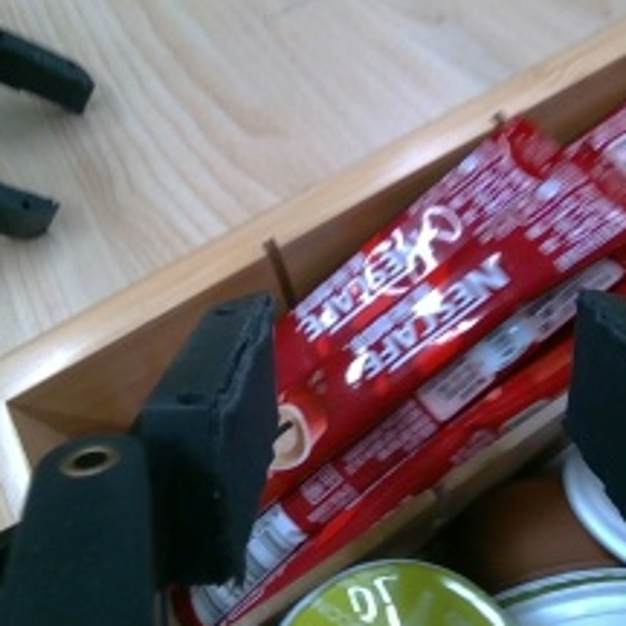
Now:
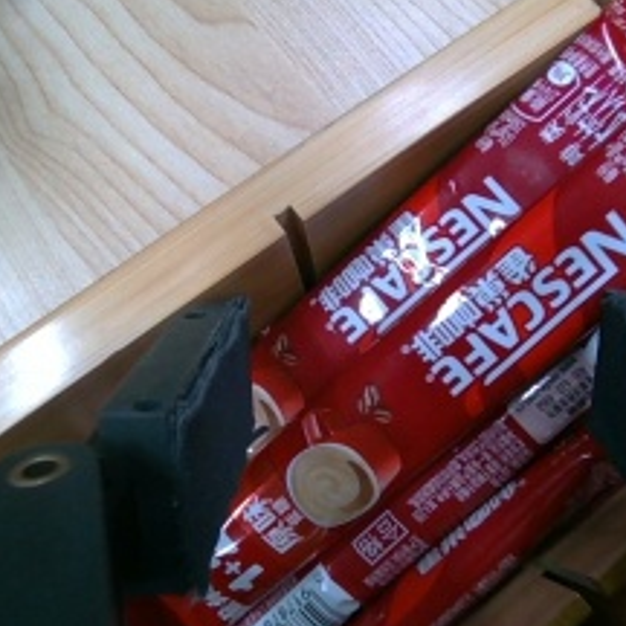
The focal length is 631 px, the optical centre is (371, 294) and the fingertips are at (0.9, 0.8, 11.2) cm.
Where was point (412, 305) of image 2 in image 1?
[353, 316]
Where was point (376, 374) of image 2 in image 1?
[322, 362]
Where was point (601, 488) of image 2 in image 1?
[477, 448]
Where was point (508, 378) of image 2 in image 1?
[406, 369]
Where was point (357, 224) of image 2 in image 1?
[324, 259]
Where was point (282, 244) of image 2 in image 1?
[266, 263]
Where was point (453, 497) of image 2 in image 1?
[375, 456]
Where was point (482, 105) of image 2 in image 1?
[412, 182]
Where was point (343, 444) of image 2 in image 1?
[293, 406]
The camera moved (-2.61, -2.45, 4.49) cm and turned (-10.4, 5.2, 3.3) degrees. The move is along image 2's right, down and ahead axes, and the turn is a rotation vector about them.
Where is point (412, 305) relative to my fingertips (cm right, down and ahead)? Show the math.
Same point in image 1: (353, 316)
Lens distortion: small
With the camera's turn undone = (353, 316) rotated by (10.4, -5.2, -3.3) degrees = (293, 203)
Disparity in x = 293 - 412 = -119 px
Pixels from centre = 293 - 371 = -78 px
Depth = (focal length · move right - pixels from centre · move ahead) / disparity = (631 · (-2.61) - (-78) · 4.49) / (-119) = (-1646.91 - (-350.22)) / (-119) = -1296.69 / (-119) = 10.9 cm
Right of the camera = (x - centre x) · depth / focal length = (412 - 371) · 10.9 / 631 = 0.7 cm
Down from the camera = (y - centre y) · depth / focal length = (305 - 294) · 10.9 / 631 = 0.2 cm
From the fingertips = (right, down, depth) - fingertips = (0.7, 0.2, 10.9) - (0.9, 0.8, 11.2) = (-0.2, -0.6, -0.3) cm
Between the fingers? yes
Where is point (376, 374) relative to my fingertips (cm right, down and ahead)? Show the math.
Same point in image 1: (322, 362)
Lens distortion: small
With the camera's turn undone = (322, 362) rotated by (10.4, -5.2, -3.3) degrees = (265, 252)
Disparity in y = 252 - 374 = -122 px
Pixels from centre = 252 - 294 = -42 px
Depth = (focal length · move down - pixels from centre · move ahead) / disparity = (631 · (-2.45) - (-42) · 4.49) / (-122) = (-1545.95 - (-188.58)) / (-122) = -1357.37 / (-122) = 11.1 cm
Right of the camera = (x - centre x) · depth / focal length = (376 - 371) · 11.1 / 631 = 0.1 cm
Down from the camera = (y - centre y) · depth / focal length = (374 - 294) · 11.1 / 631 = 1.4 cm
From the fingertips = (right, down, depth) - fingertips = (0.1, 1.4, 11.1) - (0.9, 0.8, 11.2) = (-0.8, 0.6, -0.1) cm
Between the fingers? yes
